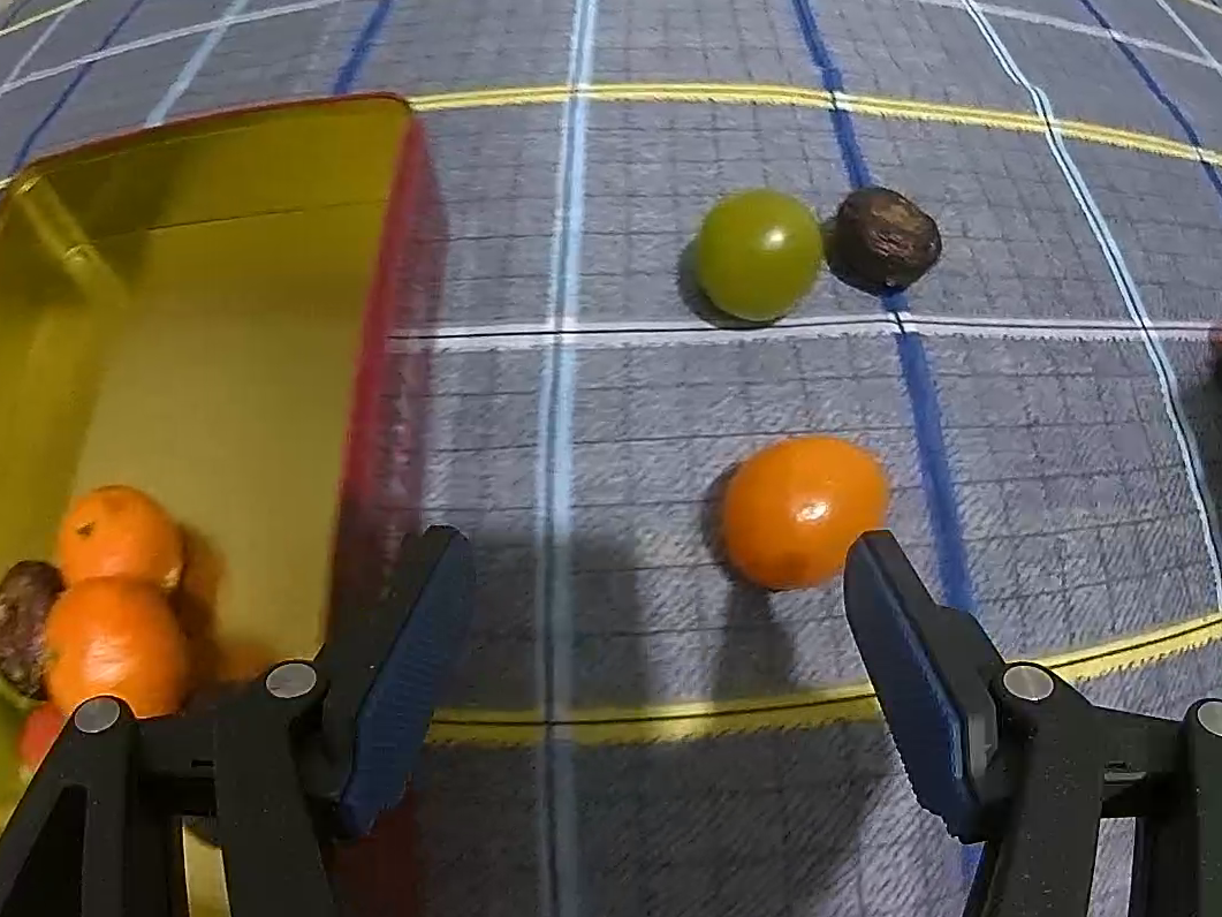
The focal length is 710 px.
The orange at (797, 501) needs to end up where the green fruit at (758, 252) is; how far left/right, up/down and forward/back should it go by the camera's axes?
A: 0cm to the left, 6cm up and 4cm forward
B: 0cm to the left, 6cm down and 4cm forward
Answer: A
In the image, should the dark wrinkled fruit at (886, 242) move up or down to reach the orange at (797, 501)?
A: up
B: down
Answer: B
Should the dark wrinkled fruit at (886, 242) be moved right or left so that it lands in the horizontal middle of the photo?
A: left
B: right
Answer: A
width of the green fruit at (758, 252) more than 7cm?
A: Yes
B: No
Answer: B
